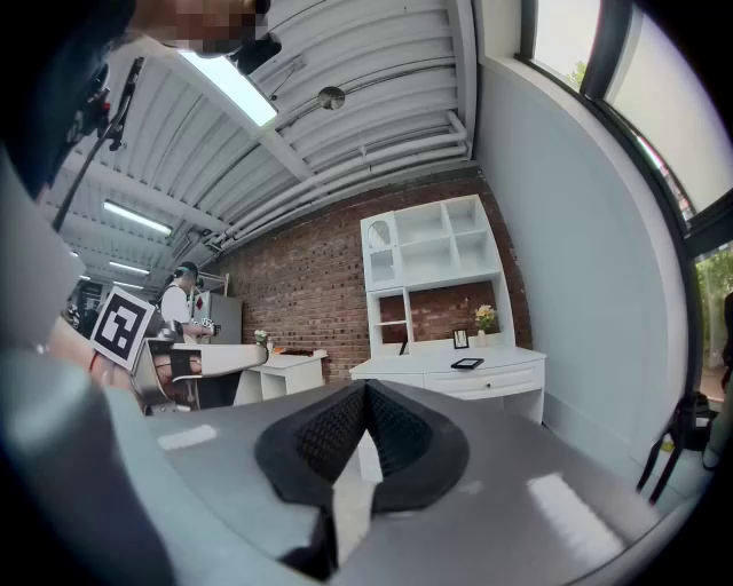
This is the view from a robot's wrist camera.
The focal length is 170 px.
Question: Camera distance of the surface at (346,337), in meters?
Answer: 1.60 meters.

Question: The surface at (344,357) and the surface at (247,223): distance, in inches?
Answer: 90 inches.

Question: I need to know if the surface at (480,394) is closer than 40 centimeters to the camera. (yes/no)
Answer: No.

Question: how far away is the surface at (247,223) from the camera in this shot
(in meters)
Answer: 2.12 meters.

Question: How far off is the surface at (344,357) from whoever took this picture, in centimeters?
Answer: 157 centimeters.

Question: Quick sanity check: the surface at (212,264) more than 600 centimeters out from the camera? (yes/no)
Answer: No.

